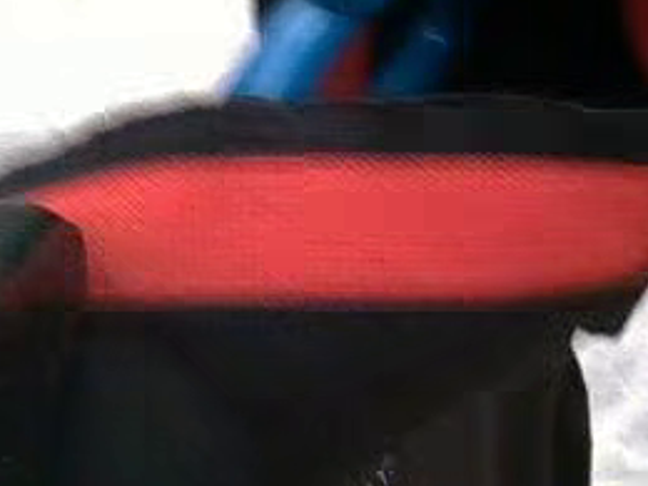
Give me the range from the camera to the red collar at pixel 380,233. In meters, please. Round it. Approx. 0.11 meters.
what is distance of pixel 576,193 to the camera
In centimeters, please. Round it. Approx. 10 centimeters.
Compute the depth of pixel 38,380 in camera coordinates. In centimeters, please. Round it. Approx. 9 centimeters.
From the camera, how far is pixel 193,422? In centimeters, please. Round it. Approx. 11 centimeters.
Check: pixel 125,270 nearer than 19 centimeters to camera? Yes.
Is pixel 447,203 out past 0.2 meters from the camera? No.
